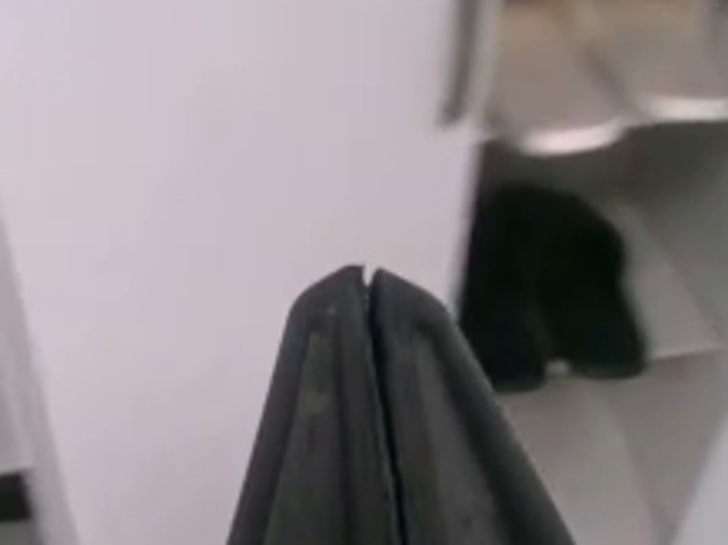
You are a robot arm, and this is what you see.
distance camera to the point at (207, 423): 70.8 cm
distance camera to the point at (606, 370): 83.6 cm
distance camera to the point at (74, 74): 52.9 cm
